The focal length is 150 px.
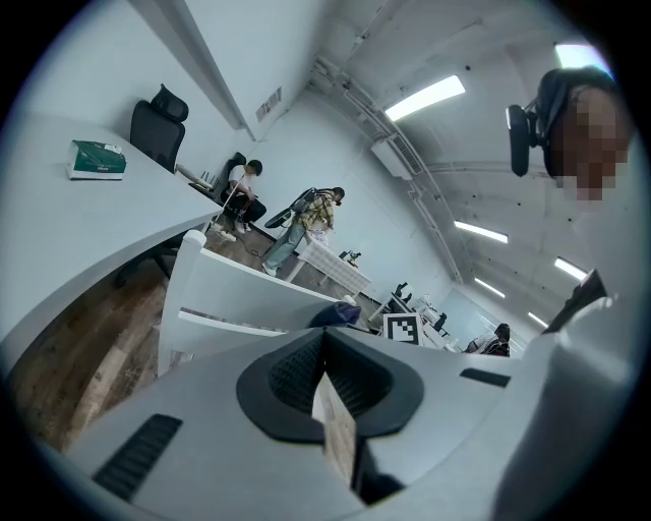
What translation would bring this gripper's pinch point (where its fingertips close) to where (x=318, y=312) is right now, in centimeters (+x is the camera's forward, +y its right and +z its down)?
(20.4, -1.8, 6.6)

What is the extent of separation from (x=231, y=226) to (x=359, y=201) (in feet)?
8.252

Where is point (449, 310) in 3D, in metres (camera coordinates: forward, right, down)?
(4.391, 4.454, 1.935)

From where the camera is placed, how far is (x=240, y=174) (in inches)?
77.32

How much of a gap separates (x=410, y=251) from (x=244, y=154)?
453.6 cm

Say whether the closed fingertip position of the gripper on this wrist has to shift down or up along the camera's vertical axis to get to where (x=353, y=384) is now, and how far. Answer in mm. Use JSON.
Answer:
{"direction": "down", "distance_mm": 21}

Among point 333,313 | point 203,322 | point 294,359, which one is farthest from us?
point 333,313

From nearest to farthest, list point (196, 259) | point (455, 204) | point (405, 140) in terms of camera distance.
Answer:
1. point (196, 259)
2. point (405, 140)
3. point (455, 204)

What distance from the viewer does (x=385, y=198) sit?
326.1cm

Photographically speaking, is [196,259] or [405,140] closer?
[196,259]

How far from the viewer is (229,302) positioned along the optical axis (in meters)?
0.207

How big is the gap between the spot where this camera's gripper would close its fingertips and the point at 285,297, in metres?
0.165

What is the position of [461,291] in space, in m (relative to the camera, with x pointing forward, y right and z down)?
(4.345, 4.934, 1.260)

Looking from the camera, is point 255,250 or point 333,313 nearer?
point 333,313

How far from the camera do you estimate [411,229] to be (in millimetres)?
3745

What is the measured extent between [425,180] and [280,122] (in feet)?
10.381

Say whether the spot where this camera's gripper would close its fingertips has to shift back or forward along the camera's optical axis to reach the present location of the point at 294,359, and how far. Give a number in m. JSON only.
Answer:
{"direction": "back", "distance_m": 0.036}

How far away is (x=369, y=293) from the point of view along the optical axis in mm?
4135

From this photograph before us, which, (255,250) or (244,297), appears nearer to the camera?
(244,297)

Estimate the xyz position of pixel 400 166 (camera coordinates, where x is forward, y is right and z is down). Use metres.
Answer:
(2.466, 1.440, -1.693)

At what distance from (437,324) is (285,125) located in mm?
6132

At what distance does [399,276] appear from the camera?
418.4 centimetres

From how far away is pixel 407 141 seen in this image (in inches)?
75.59

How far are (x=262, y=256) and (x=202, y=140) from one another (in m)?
1.670

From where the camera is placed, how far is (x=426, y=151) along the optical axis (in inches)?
87.53

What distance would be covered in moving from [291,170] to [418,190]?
2611mm

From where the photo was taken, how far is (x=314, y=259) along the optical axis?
1.582m
